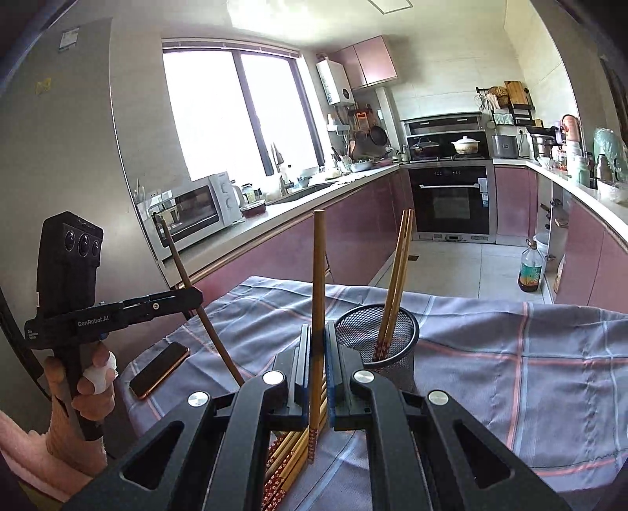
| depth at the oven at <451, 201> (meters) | 1.89 |
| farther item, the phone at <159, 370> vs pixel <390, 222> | pixel <390, 222> |
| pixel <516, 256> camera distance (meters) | 1.51 |
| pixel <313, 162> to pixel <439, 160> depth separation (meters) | 0.43 |
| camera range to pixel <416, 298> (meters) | 0.38 |
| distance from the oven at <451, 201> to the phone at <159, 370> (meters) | 2.33 |
